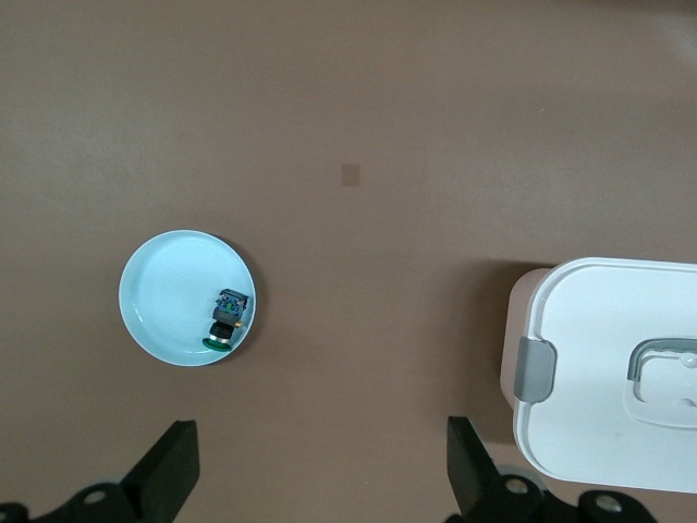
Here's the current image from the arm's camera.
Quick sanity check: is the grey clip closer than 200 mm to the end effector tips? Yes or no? no
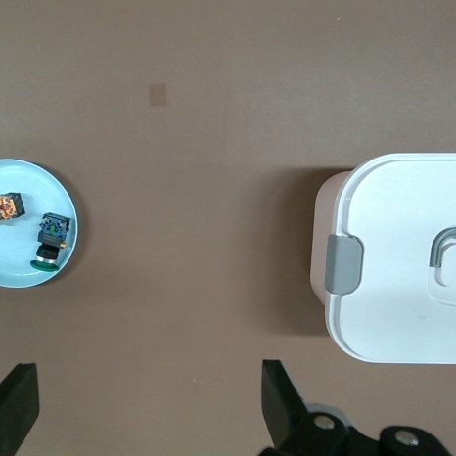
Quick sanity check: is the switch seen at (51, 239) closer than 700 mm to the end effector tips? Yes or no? yes
